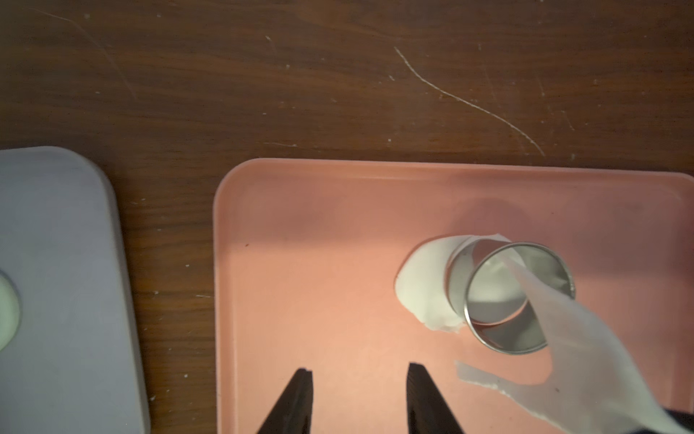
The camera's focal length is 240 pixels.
**Question:** Please report the distance between the lens and the surface at column 568, row 172. Use a full sentence.
**Answer:** Looking through the camera, the surface at column 568, row 172 is about 7.7 in away.

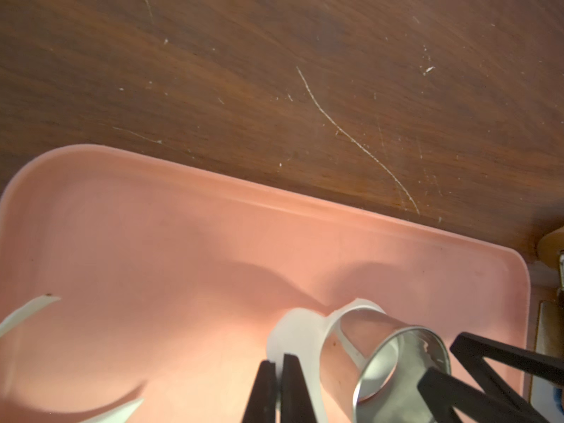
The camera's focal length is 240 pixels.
**Question:** Please report the distance between the lens and the surface at column 425, row 250. Use a full sentence.
**Answer:** Looking through the camera, the surface at column 425, row 250 is about 8.1 in away.

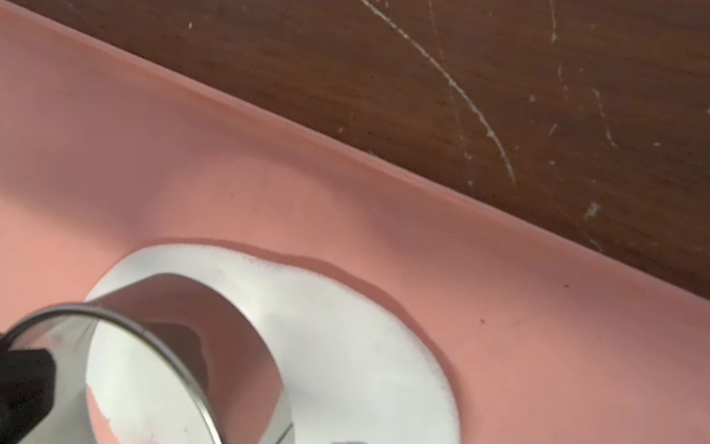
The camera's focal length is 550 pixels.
**Question:** Please report the distance between the lens and the surface at column 600, row 153. Use a full sentence.
**Answer:** Looking through the camera, the surface at column 600, row 153 is about 7.6 in away.

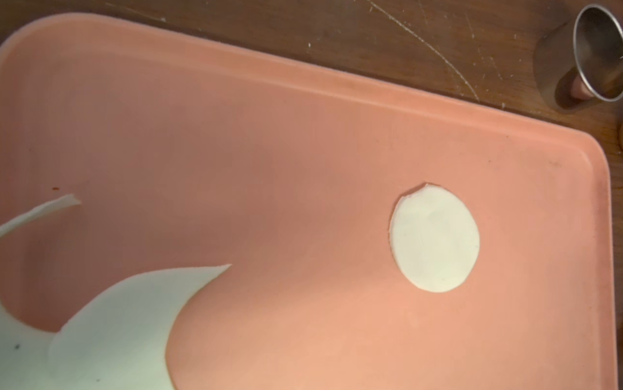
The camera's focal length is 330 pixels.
**Question:** Please report the distance between the lens and the surface at column 166, row 358. Use a full sentence.
**Answer:** Looking through the camera, the surface at column 166, row 358 is about 6.4 in away.

